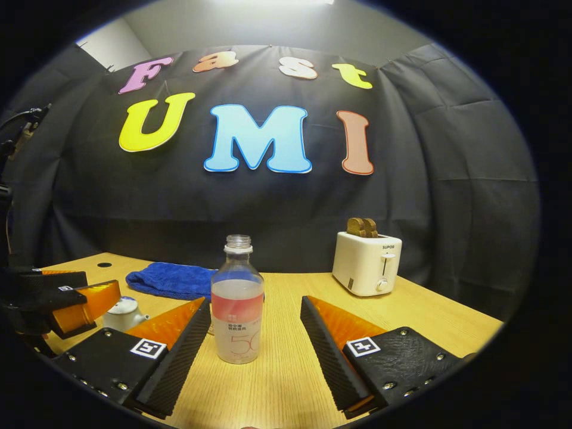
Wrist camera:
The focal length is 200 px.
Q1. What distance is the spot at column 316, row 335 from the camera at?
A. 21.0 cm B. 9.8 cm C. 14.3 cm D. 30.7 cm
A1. B.

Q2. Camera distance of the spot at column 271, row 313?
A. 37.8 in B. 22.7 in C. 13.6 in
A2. C.

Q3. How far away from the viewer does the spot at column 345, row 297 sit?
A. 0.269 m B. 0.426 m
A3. B.

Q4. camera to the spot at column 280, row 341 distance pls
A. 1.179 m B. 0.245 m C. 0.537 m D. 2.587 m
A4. B.

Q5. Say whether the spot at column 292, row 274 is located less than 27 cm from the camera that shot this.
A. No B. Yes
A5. A.

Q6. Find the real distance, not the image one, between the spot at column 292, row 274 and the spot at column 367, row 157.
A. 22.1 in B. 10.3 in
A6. A.

